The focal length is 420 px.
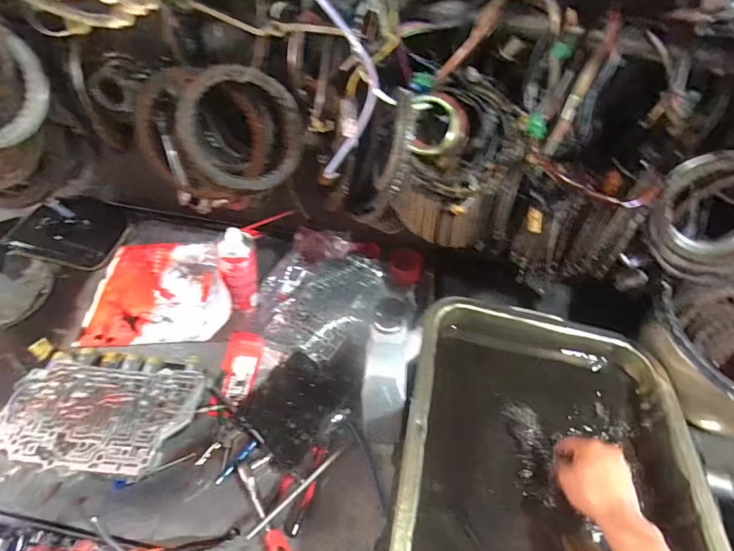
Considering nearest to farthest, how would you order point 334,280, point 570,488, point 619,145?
point 570,488 → point 619,145 → point 334,280

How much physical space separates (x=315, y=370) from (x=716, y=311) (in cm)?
67.3

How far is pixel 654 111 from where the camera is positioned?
18.71 inches

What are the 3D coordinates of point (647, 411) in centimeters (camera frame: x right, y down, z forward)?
(41.9, 20.2, 62.4)

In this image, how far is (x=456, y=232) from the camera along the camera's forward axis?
0.563 metres

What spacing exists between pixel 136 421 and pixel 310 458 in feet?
0.809

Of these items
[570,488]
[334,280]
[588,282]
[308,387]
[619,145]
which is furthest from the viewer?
[588,282]

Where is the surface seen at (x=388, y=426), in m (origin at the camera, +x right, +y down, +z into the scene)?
(0.032, 0.223, 0.617)

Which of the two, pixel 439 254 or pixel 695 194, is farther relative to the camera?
pixel 439 254

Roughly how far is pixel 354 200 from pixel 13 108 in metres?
0.515

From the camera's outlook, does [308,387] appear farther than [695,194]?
Yes

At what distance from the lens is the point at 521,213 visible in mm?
561

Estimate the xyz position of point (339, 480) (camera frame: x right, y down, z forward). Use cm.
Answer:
(-4.0, 30.0, 61.2)

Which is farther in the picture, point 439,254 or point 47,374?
point 439,254

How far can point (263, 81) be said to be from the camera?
22.19 inches

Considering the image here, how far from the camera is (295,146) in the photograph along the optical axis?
2.030 ft

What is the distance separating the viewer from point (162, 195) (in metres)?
0.965

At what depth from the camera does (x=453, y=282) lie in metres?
0.842

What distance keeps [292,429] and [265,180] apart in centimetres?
38.5

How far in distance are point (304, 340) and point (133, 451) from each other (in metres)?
0.297

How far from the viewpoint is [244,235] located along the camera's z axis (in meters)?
0.711

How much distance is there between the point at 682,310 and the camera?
68.1 cm

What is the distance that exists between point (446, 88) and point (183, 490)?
26.24 inches
